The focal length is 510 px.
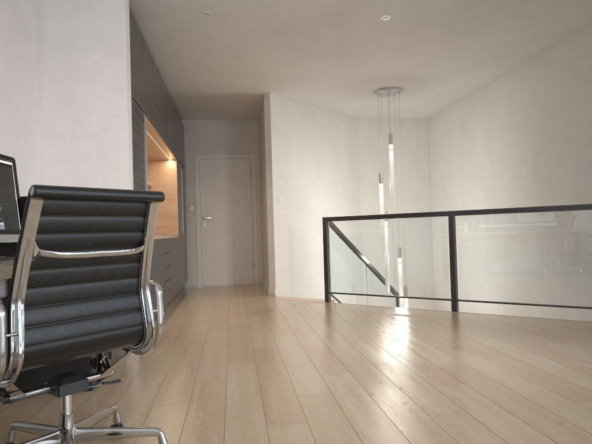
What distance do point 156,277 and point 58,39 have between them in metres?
2.25

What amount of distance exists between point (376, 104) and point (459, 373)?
17.7 feet

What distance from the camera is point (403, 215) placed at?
5433mm

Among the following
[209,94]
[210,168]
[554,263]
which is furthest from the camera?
[210,168]

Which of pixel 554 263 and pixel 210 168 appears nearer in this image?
pixel 554 263

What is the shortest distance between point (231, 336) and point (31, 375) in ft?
5.56

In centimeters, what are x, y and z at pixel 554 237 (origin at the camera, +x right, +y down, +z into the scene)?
(230, 14, 456)

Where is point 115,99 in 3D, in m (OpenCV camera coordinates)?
(-1.30, -0.88, 3.68)

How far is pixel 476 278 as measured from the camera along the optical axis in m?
4.99

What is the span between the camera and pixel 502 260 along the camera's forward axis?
4833 millimetres

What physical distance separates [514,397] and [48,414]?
224 centimetres

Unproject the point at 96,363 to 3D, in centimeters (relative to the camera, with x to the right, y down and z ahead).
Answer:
(-78, 55, 200)

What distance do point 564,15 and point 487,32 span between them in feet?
2.15

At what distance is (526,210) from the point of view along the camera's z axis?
468 cm

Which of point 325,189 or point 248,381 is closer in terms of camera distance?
point 248,381

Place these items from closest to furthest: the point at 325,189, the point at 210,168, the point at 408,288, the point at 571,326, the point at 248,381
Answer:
the point at 248,381
the point at 571,326
the point at 408,288
the point at 325,189
the point at 210,168

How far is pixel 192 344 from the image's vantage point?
3.93 meters

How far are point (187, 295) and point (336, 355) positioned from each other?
13.7 feet

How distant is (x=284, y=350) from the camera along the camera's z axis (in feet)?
11.9

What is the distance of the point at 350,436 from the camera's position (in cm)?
208

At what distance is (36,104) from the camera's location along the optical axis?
11.7ft

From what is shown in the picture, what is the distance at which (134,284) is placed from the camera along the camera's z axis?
73.5 inches

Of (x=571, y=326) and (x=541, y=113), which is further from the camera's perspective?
(x=541, y=113)
